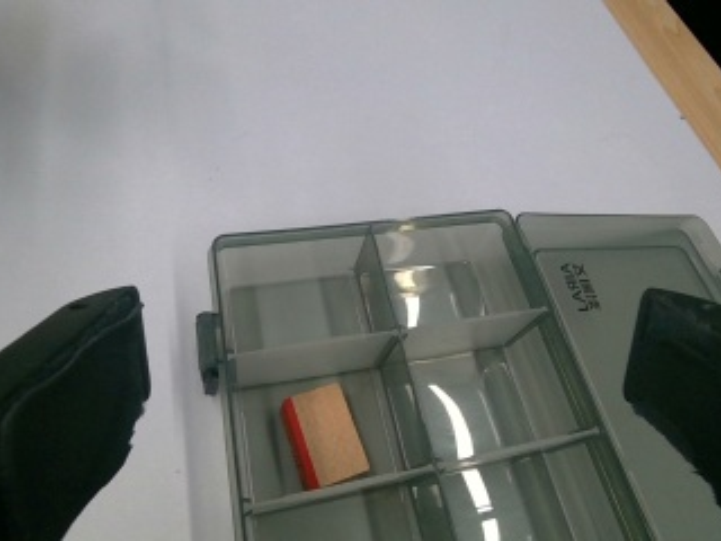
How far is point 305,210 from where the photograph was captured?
251 millimetres

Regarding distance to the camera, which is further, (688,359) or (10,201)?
(10,201)

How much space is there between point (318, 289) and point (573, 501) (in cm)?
14.0

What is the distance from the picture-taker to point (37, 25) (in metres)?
0.277

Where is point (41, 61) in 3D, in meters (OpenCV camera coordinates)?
(-0.179, -0.117, 0.266)

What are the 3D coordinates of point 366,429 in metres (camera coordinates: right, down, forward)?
(0.002, 0.066, 0.204)

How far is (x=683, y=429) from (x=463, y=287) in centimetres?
16.7

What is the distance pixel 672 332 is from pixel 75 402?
89mm

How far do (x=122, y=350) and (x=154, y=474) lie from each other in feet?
0.426

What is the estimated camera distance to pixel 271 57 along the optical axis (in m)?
0.300

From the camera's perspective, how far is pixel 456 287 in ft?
0.801

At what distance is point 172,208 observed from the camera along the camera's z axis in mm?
238

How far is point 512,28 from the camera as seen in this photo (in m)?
0.358

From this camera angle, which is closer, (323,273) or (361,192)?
(323,273)

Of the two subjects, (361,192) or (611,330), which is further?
(361,192)

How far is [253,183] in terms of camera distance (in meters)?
0.254

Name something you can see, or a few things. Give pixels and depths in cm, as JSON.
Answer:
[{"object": "small block", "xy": [327, 433], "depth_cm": 18.7}, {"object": "black latch", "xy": [208, 350], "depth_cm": 17.6}]

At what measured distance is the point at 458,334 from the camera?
0.658 ft
